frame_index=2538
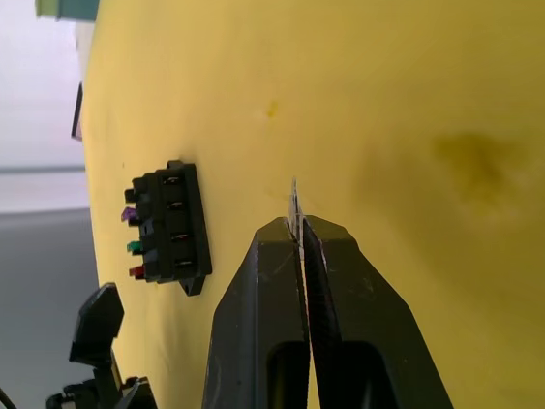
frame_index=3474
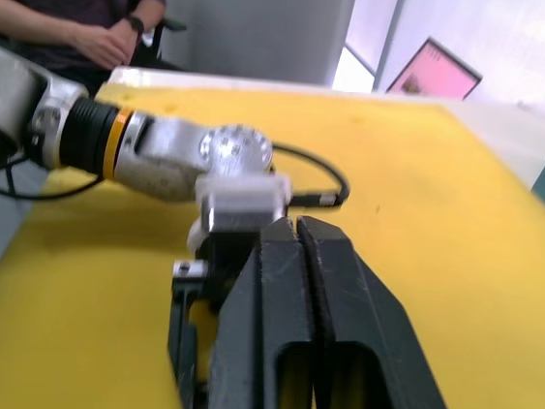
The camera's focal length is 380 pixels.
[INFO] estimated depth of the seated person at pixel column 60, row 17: 93 cm
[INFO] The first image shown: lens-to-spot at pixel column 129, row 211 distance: 23 cm
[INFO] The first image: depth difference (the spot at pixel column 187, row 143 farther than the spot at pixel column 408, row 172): 13 cm
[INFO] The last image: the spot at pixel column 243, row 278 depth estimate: 7 cm
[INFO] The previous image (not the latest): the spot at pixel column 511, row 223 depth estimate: 8 cm
